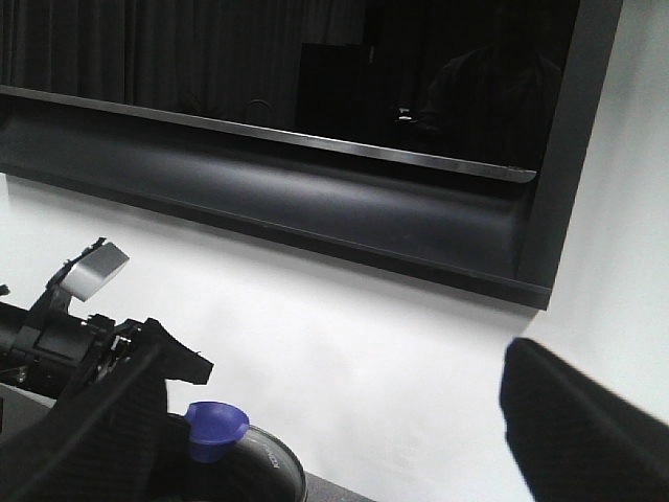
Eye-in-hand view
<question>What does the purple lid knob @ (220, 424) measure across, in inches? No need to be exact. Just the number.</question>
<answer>2</answer>
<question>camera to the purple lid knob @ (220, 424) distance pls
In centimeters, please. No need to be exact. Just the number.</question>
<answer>43</answer>
